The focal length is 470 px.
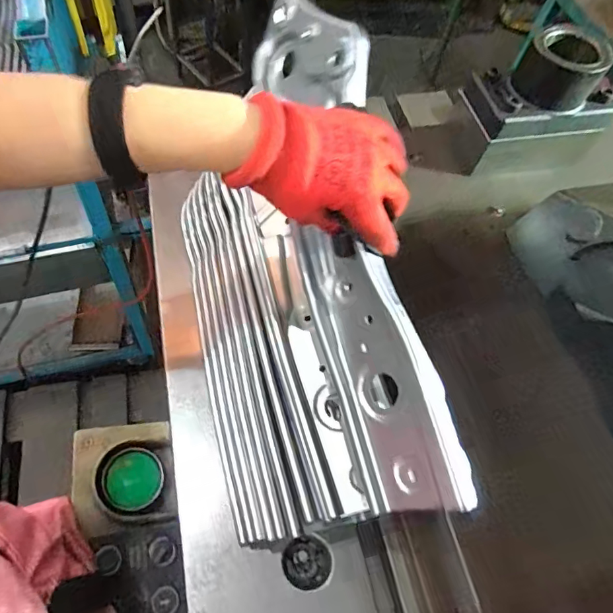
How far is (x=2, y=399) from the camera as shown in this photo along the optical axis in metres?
1.323

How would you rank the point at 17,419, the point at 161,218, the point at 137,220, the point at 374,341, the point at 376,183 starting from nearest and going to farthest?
the point at 376,183, the point at 374,341, the point at 137,220, the point at 161,218, the point at 17,419

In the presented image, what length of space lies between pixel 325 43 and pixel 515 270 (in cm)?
27.1

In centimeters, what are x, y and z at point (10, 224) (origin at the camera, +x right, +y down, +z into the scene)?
(-61.9, -17.1, 92.1)

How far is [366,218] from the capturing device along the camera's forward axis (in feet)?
1.041

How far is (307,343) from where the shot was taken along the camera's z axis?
430mm

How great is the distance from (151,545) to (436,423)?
40.3 cm

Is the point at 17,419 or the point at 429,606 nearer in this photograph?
the point at 429,606

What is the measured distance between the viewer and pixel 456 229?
507 millimetres

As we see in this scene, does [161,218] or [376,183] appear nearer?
[376,183]

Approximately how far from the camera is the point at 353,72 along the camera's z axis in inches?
14.46

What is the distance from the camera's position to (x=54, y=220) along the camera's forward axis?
896 mm

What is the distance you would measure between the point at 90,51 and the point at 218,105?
551 millimetres

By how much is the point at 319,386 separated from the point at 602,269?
247 mm

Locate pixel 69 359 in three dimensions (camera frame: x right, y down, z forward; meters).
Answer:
(-0.711, 0.157, 1.346)

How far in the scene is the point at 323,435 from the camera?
0.398 meters

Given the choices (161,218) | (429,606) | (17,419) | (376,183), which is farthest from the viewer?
(17,419)

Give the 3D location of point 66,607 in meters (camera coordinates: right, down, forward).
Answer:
(-0.208, 0.259, 0.392)

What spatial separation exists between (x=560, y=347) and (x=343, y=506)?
0.231m

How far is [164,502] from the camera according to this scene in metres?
0.562

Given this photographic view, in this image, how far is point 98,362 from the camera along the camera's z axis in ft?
4.522

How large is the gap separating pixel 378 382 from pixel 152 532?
370 millimetres

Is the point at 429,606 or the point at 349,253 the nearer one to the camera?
the point at 349,253
